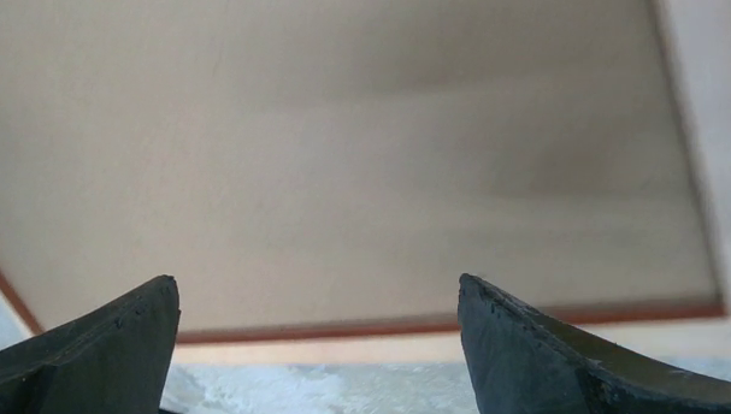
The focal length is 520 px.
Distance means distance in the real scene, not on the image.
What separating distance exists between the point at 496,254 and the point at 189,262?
0.16m

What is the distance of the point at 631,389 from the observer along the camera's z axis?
0.07 metres

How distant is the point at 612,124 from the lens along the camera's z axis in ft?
0.54

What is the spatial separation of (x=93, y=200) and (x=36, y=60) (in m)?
0.08

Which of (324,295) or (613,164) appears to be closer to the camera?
(613,164)

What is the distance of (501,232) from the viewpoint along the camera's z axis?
0.20 metres

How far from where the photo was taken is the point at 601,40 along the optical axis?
0.15 metres

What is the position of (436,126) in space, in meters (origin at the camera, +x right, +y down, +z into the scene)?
(0.024, -0.028, 0.184)

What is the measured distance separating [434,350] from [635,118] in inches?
5.16

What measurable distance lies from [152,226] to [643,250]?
0.22 metres

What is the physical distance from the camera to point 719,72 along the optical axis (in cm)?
14.6

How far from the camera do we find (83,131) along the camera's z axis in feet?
0.83

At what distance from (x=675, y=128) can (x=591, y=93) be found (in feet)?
0.08

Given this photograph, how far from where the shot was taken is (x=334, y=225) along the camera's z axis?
223mm

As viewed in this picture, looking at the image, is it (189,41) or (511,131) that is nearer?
(511,131)

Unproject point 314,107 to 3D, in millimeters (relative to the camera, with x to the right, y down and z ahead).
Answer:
(-20, -38, 197)

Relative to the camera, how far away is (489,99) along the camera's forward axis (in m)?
0.17

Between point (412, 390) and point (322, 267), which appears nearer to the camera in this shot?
point (322, 267)

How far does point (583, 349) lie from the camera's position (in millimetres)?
92

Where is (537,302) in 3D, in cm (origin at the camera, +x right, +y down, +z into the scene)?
(6.5, 3.7, 20.7)

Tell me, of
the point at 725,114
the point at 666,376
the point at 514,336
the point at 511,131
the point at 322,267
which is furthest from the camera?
the point at 322,267

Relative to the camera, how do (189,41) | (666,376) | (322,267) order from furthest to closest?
(322,267), (189,41), (666,376)

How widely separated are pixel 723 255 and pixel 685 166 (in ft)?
0.11
